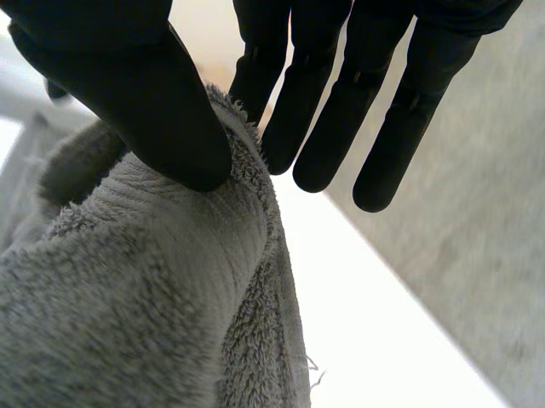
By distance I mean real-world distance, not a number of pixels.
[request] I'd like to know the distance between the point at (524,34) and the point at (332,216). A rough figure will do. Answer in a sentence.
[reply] Between the point at (524,34) and the point at (332,216), the distance is 48 centimetres.
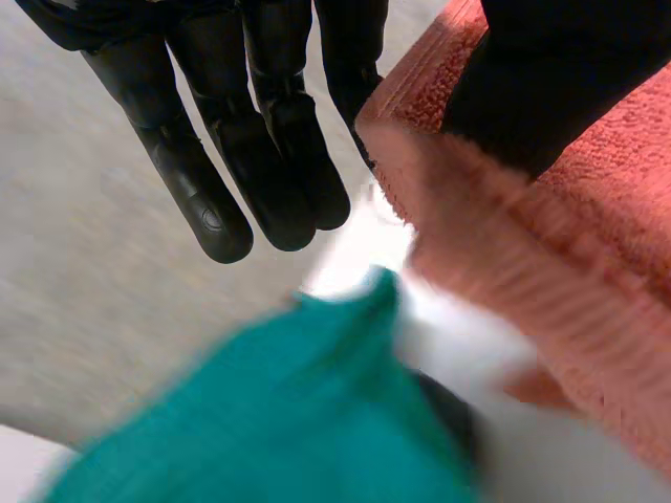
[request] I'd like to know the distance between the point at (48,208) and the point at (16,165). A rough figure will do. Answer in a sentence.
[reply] Between the point at (48,208) and the point at (16,165), the distance is 6 centimetres.
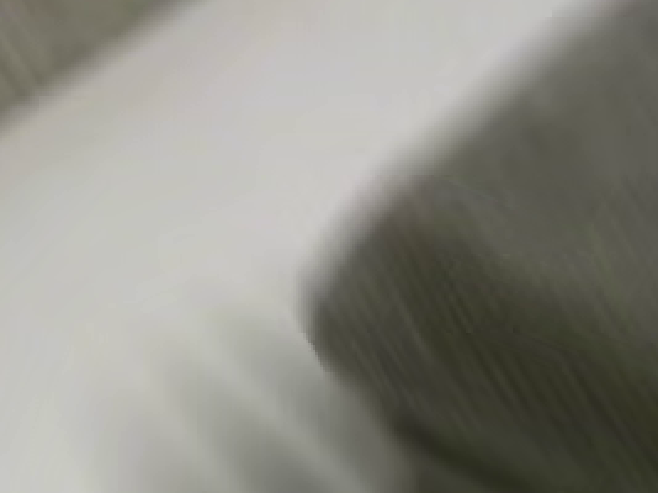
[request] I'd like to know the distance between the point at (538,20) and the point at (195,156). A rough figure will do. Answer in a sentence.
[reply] Between the point at (538,20) and the point at (195,156), the distance is 17 centimetres.
